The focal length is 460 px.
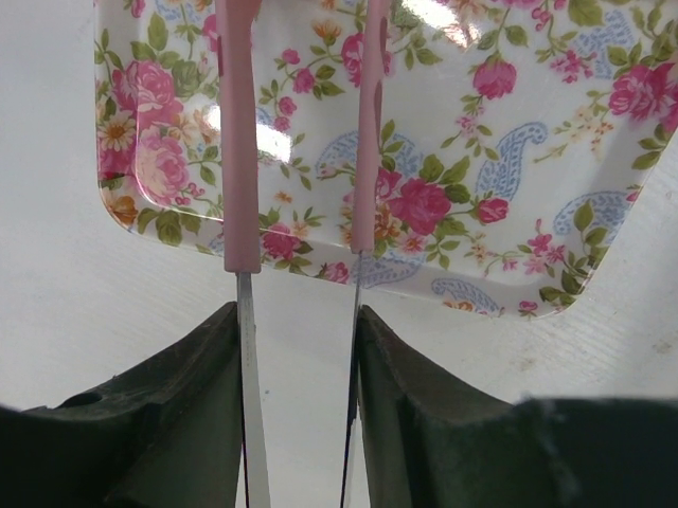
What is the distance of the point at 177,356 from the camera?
9.6 centimetres

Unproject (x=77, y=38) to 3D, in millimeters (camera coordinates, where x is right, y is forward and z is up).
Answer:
(-106, 180, 87)

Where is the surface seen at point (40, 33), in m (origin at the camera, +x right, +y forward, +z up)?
(-0.121, 0.179, 0.090)

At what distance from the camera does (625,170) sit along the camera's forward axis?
7.23 inches

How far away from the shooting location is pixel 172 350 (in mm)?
100

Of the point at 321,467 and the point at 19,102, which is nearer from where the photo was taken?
the point at 19,102

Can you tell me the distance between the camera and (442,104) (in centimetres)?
18.2

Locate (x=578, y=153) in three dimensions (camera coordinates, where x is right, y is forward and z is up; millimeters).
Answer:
(97, 190, 40)

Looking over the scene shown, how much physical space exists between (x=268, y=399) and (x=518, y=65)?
0.678 feet

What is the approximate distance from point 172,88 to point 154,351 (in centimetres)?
14.3

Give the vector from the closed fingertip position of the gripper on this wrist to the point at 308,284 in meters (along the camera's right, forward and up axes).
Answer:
(-0.002, 0.077, 0.004)

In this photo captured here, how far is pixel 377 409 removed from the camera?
0.268 feet

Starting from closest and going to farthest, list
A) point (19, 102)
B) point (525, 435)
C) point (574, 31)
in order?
point (525, 435), point (574, 31), point (19, 102)

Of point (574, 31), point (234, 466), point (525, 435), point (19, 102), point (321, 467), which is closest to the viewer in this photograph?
point (525, 435)

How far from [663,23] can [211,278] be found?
0.691ft

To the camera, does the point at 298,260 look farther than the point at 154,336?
No

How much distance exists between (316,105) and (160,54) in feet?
0.212

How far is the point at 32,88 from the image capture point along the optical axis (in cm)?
18.9

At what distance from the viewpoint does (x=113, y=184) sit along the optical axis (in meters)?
0.192

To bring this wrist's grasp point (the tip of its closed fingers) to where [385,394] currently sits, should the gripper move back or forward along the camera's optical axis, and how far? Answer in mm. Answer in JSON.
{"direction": "back", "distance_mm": 70}

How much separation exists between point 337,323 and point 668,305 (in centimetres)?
15.8

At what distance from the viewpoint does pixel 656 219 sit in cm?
20.5

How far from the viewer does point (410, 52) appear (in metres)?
0.174

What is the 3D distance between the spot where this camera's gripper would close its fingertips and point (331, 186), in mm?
70

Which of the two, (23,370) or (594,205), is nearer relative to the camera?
(594,205)

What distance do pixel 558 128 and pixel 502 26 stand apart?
46 millimetres

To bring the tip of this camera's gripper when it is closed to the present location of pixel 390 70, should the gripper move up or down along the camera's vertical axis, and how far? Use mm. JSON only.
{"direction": "up", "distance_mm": 89}
